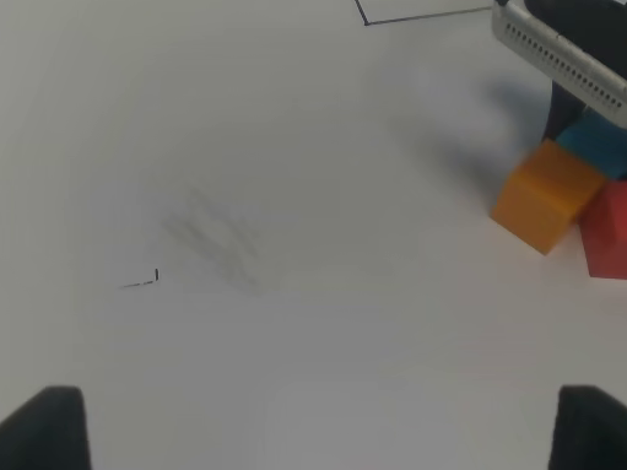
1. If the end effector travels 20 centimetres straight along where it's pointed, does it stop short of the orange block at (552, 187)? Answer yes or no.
Yes
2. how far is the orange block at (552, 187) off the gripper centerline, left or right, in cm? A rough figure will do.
Right by 12 centimetres
